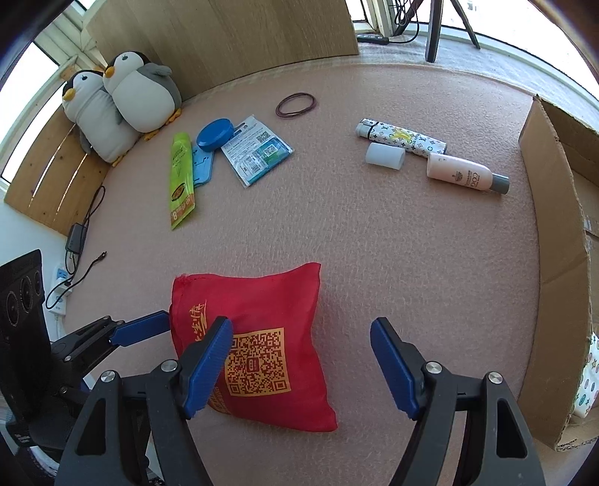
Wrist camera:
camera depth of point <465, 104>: 165 millimetres
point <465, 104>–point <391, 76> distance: 102 millimetres
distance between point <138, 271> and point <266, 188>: 191 millimetres
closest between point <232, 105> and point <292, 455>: point <292, 455>
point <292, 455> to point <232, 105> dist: 431 millimetres
